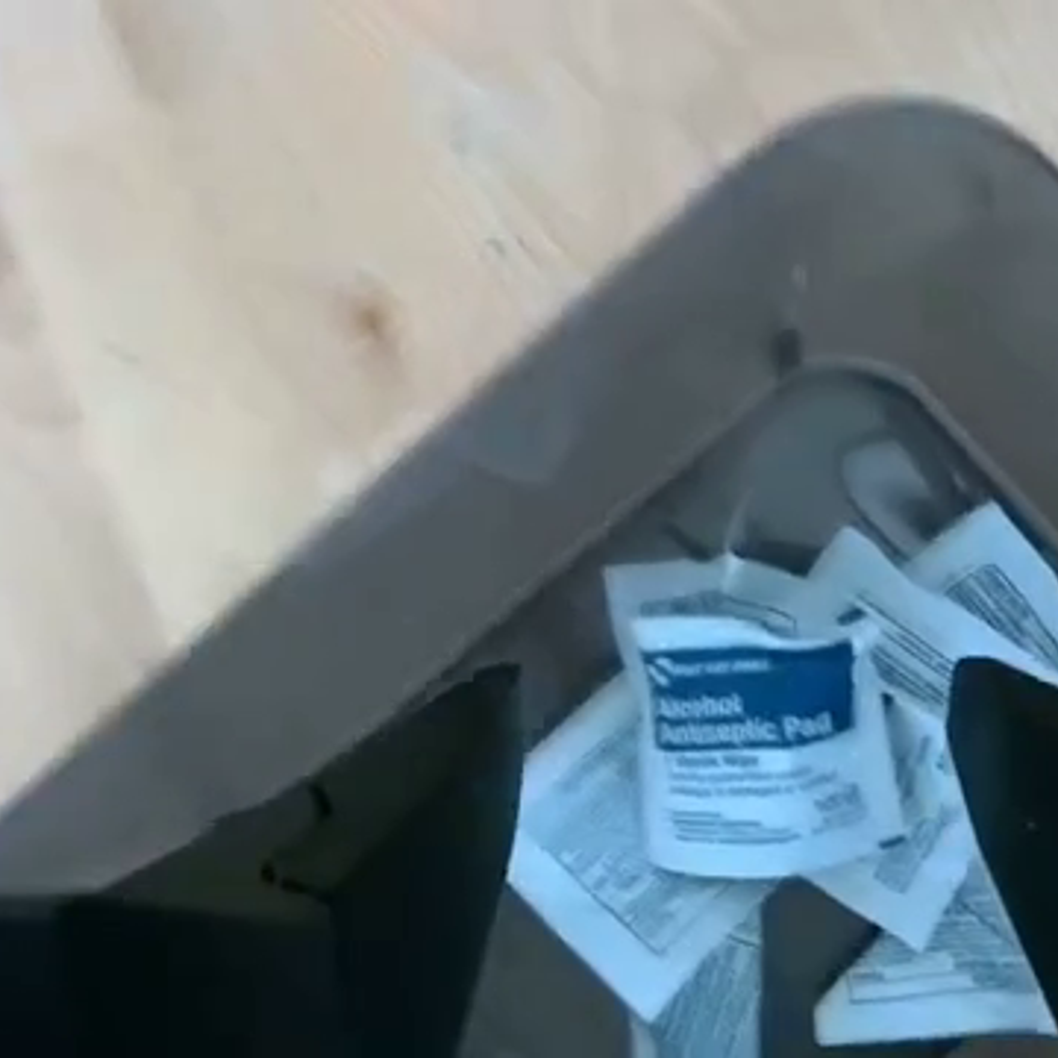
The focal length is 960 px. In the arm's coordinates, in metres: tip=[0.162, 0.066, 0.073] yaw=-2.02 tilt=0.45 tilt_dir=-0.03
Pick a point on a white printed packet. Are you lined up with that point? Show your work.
White printed packet: pixel (765, 747)
Where the gripper would land: (773, 652)
Gap right in the image: about -0.002 m
Gap up in the image: about -0.017 m
Image right, in the arm's axes = (cos(yaw), sin(yaw)) = (cos(-2.02), sin(-2.02)) = (-0.434, -0.901)
Image up, in the arm's axes = (-sin(yaw), cos(yaw)) = (0.901, -0.434)
Move = gap right * image right + gap up * image up = -0.002 * (-0.434, -0.901) + (-0.017) * (0.901, -0.434) = (-0.014, 0.009) m
Goal = tip + move = (0.162, 0.066) + (-0.014, 0.009) = (0.148, 0.075) m
Length of the move = sqrt((-0.014)^2 + 0.009^2) = 0.017 m
Lined up (within 0.02 m)? 0.017 < 0.02, so yes
